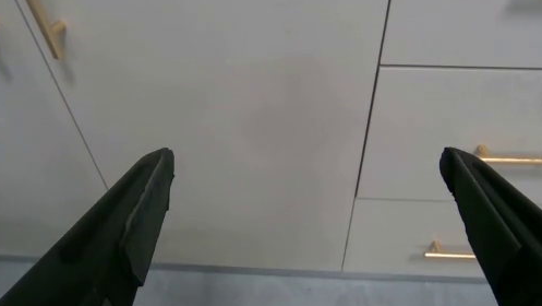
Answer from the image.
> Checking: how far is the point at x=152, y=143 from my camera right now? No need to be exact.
Roughly 20 inches from the viewpoint.
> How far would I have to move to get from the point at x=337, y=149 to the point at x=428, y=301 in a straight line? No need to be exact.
roughly 18 inches
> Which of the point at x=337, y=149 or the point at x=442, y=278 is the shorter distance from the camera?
The nearer one is the point at x=337, y=149.
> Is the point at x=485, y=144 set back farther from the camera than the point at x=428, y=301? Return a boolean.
False
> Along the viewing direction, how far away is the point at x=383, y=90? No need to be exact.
Roughly 16 inches.
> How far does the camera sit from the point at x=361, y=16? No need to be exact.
It's about 14 inches away.
